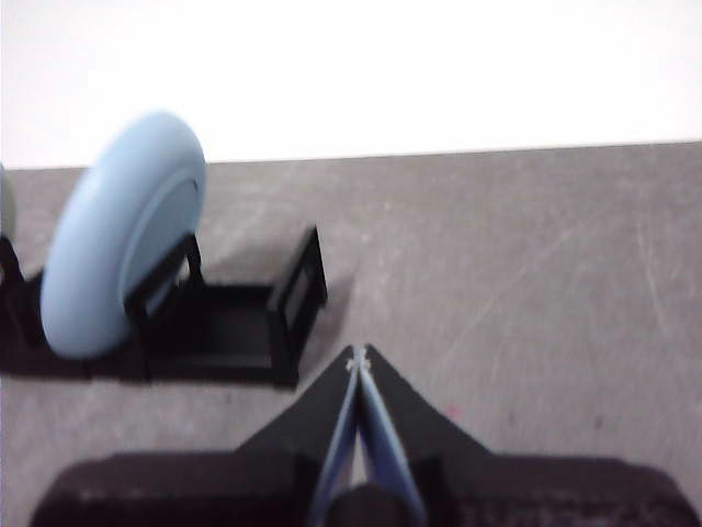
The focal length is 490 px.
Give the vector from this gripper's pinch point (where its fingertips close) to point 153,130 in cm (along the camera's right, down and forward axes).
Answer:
(-13.4, -11.1, 18.8)

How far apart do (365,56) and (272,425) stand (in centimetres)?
72.9

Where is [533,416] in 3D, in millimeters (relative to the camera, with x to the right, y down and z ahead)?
(113, 101, 323)

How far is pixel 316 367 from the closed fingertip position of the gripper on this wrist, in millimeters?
257

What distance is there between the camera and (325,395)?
98mm

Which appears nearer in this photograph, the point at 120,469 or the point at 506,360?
the point at 120,469

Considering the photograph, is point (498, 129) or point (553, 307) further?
point (498, 129)

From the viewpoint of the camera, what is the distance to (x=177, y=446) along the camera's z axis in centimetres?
32.8

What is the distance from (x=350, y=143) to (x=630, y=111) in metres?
0.417

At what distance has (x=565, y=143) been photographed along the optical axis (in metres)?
0.759

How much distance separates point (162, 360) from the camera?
0.374 meters

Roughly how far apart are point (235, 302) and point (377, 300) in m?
0.132

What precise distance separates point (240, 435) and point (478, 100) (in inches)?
23.84

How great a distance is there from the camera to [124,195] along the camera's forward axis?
0.300m

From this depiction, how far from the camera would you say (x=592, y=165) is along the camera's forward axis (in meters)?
0.677

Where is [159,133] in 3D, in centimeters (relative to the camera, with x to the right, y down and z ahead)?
(-13.2, -8.5, 32.7)

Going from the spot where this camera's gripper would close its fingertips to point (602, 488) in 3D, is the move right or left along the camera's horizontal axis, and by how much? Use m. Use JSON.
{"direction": "right", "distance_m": 0.026}

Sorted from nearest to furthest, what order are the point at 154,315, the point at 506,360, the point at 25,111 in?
1. the point at 506,360
2. the point at 154,315
3. the point at 25,111

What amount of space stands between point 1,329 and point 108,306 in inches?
7.61

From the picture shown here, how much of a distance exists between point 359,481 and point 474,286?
22.3 cm

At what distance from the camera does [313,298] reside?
1.418ft

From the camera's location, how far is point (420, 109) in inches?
30.00

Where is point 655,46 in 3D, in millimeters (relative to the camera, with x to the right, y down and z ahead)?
(405, -295, 678)

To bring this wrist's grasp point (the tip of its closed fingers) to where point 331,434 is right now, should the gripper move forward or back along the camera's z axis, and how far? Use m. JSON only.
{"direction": "back", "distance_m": 0.049}

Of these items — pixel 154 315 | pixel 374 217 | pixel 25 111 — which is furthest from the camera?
pixel 25 111

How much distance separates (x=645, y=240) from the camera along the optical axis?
0.496 meters

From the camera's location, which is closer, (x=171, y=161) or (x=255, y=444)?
(x=255, y=444)
